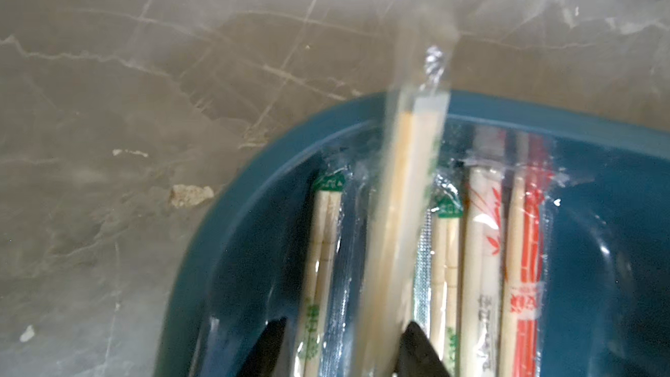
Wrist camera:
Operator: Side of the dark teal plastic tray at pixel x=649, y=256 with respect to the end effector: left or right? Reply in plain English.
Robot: Compared with the jaws, the dark teal plastic tray is off to the right.
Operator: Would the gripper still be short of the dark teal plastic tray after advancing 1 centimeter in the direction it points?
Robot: Yes.
